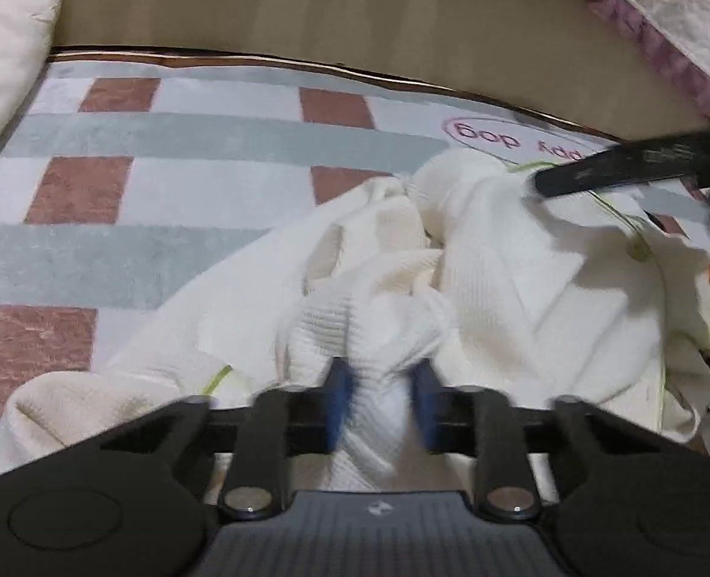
### Between the spot at (287,193) and the spot at (328,53), which is nearer the lens?
The spot at (287,193) is in front.

### When you look at this picture and think about how far things are from the camera, which would you say is nearer, the spot at (32,179) or the spot at (653,447)?
Closer: the spot at (653,447)

### State how much farther from the camera the spot at (287,70) is than the spot at (139,437). Roughly is fine.
About 35 cm further away.

### Give an estimate of the distance between the spot at (328,53) and the spot at (160,467). Roughly is fine.
I get 48 cm.

### Work out how far the spot at (160,467) is from the camera's viewpoint. Roughly is fine.
It's 7 cm away.

